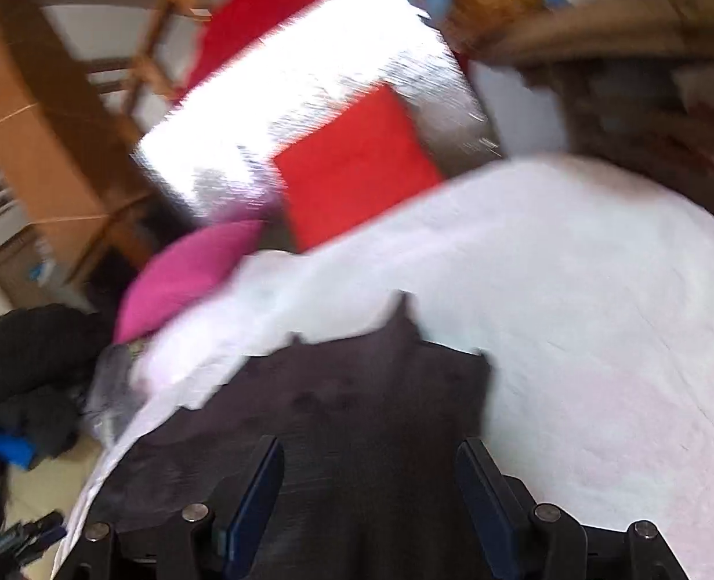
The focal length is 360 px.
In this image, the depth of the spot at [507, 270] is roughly 0.36 metres.
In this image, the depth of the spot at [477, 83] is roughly 0.81 metres.
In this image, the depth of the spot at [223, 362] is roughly 0.59 metres.
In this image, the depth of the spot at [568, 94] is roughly 0.72 metres.
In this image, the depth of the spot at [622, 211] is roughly 0.33 metres.
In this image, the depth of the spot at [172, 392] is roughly 0.63 metres.
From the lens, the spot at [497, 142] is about 0.88 metres away.
